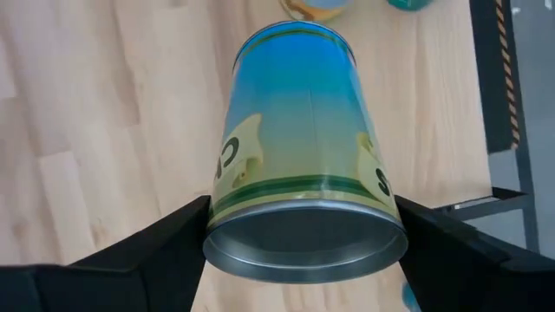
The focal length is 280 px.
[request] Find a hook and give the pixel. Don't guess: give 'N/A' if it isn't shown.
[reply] N/A
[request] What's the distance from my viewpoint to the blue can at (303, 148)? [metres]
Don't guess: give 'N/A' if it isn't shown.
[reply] 0.084 m
